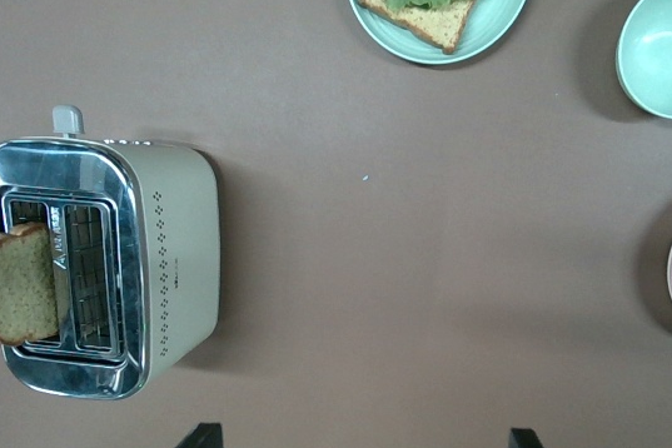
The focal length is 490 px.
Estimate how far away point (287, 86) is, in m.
0.562
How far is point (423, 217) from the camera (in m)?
0.582
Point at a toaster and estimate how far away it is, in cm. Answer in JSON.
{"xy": [127, 208], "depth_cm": 42.5}
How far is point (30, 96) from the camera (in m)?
0.590
